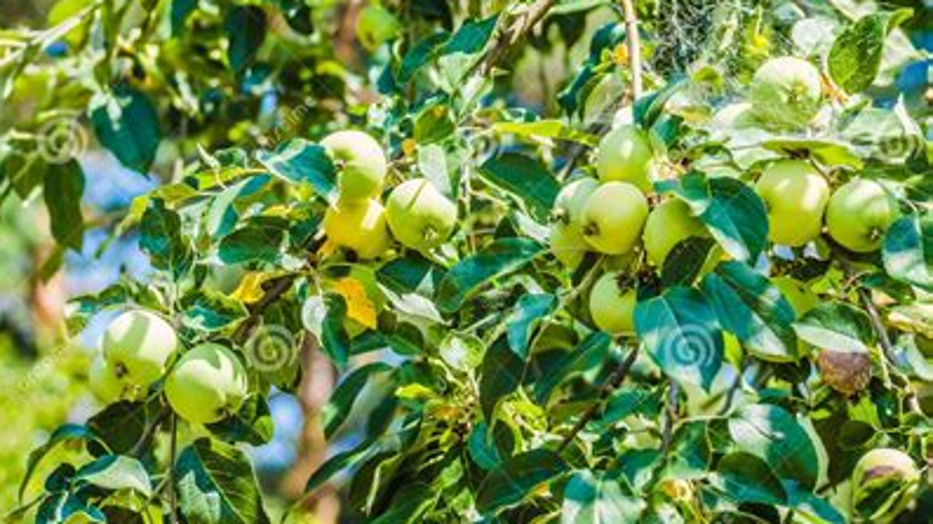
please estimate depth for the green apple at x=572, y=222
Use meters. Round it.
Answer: 1.37
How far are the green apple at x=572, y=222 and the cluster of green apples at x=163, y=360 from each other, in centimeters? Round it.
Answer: 28
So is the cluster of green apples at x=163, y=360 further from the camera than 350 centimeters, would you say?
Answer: nope
